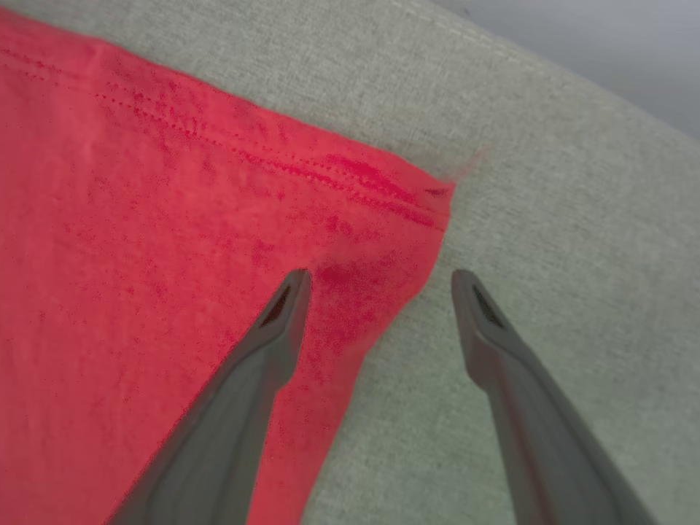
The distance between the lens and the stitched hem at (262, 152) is 13.6 cm.
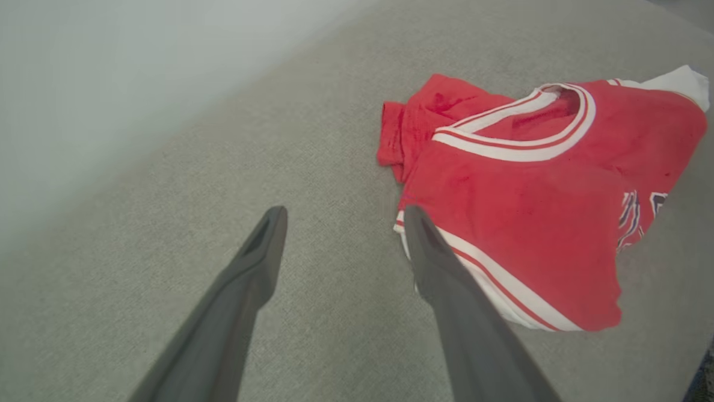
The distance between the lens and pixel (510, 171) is 22.3 cm.
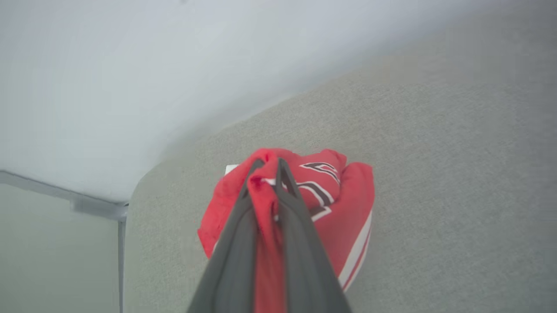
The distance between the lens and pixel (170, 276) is 29.0 cm.
